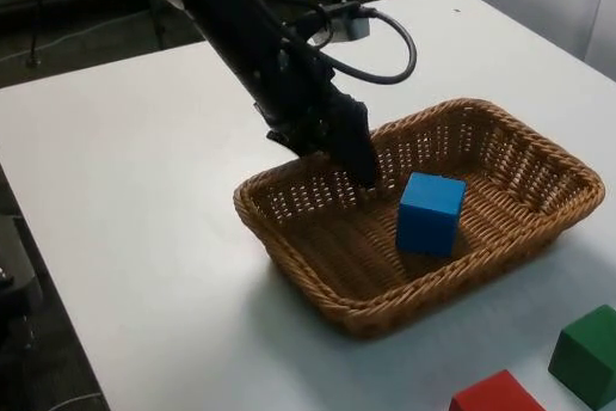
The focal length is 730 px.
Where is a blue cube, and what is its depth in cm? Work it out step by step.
Location: (433, 200)
Opposite edges: (421, 252), (437, 175)
Apparent span = √((437 - 421)² + (252 - 175)²) = 79 px
True span ≈ 6.9 cm
Depth = focal length · true span / apparent span = 730 · 6.9 / 79 = 63.8 cm
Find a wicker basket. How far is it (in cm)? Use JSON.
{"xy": [327, 229], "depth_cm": 67.8}
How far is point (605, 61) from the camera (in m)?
0.98
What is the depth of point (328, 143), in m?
0.63
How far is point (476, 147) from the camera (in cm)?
74.7
